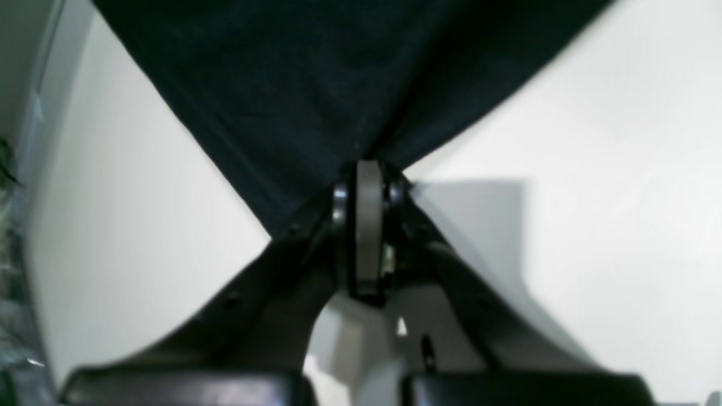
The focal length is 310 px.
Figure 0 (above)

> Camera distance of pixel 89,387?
41 mm
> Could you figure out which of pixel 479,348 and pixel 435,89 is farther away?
pixel 435,89
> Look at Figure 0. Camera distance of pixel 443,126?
143 mm
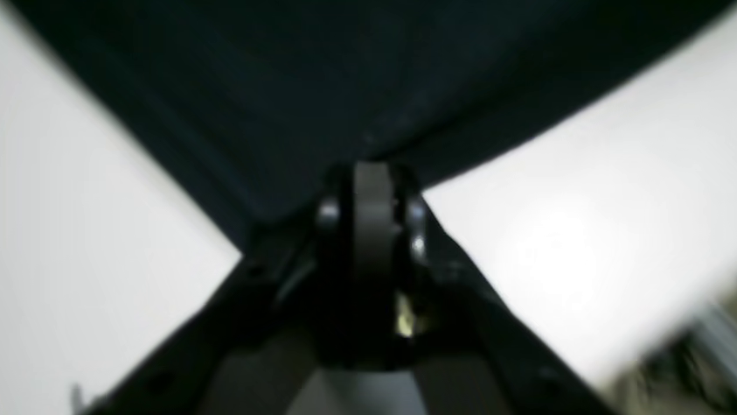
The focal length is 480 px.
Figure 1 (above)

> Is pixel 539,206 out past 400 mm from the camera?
no
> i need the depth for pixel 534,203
171 mm
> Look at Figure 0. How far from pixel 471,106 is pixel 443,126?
15 mm
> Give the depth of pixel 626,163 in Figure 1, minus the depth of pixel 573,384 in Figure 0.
126 mm
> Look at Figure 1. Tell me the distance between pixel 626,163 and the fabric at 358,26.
105 mm
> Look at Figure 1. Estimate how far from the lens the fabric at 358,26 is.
169 mm
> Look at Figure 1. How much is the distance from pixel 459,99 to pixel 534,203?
46 mm
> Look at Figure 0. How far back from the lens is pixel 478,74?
138 mm
